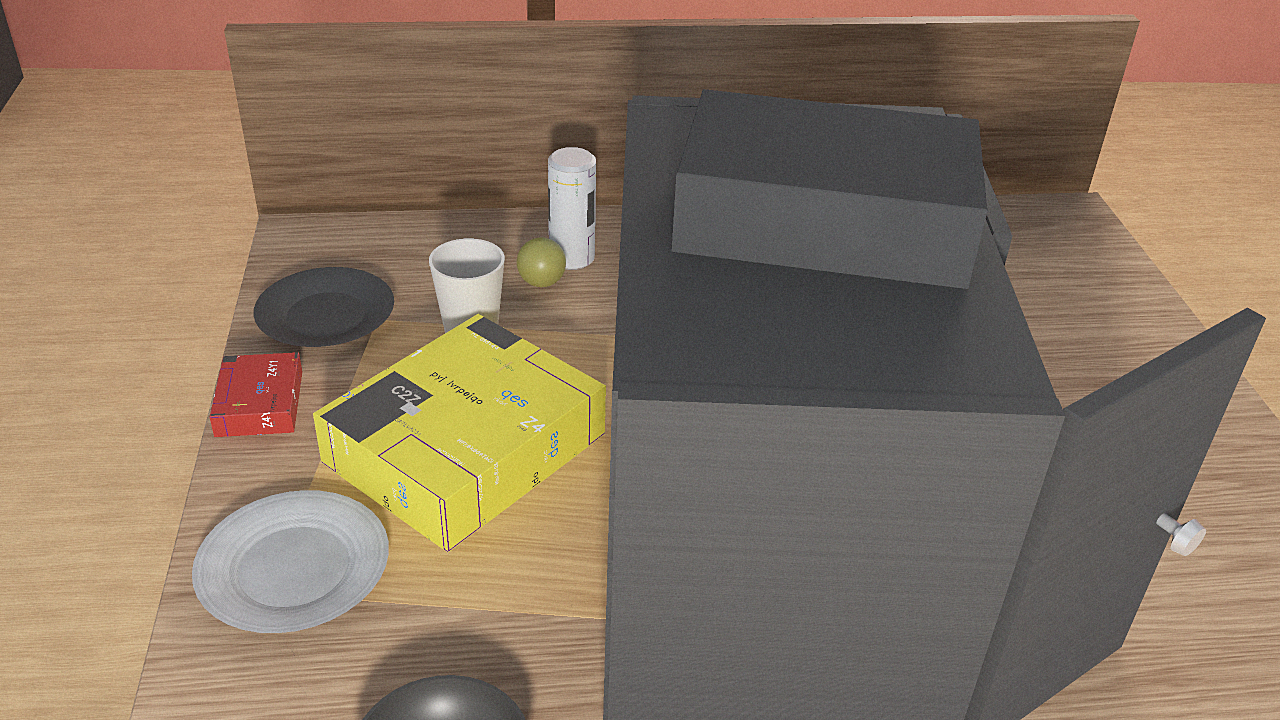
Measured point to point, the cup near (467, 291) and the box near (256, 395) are 22.5 cm apart.
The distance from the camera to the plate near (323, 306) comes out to 131.2 cm.
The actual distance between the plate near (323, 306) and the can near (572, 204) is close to 29.3 cm.
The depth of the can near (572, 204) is 133.4 cm.
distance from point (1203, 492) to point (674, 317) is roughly 65.3 cm
